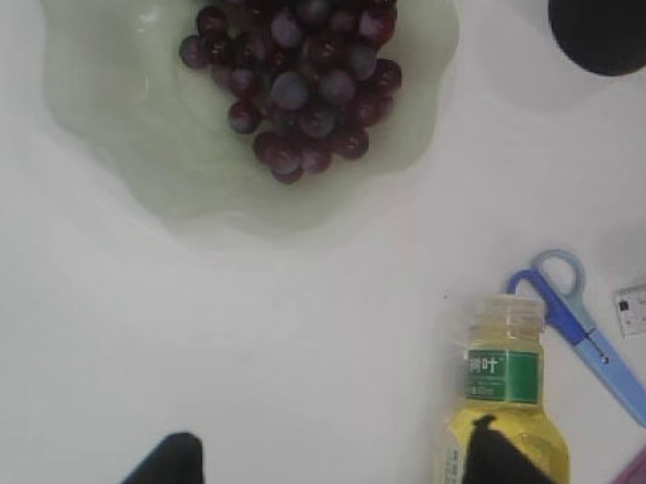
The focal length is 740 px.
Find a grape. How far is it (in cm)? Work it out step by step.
Position in the image: (288, 93)
Opposite edges: (276, 79), (302, 105)
Span in the image = √((302 - 276)² + (105 - 79)²) = 37 px
Real span ≈ 1.9 cm
Depth = focal length · real span / span in the image = 740 · 1.9 / 37 = 38.0 cm
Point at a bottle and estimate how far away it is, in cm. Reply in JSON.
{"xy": [505, 352], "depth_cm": 39.5}
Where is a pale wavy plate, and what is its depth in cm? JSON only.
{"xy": [119, 89], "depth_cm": 41.3}
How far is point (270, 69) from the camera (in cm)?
40.6
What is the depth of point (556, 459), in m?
0.382
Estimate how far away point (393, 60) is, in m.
0.413
